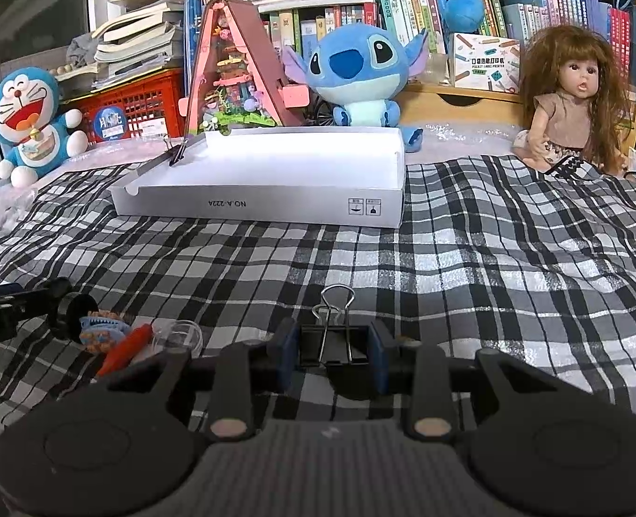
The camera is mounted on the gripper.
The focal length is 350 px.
Prompt: Please identify which of the doll at (571, 100) and the white shallow box at (261, 193) is nearest the camera.
Response: white shallow box

Prompt: whether the blue toy at (102, 332) is farther from the viewer than the surface at (238, 65)
Response: no

Prompt: Judging from the image, how far is the doll at (571, 100) from the blue toy at (102, 332) in cm? Just the number.
Response: 59.9

Prompt: Does the camera see the surface at (529, 378) from a shorter distance than the surface at (500, 85)?
Response: yes

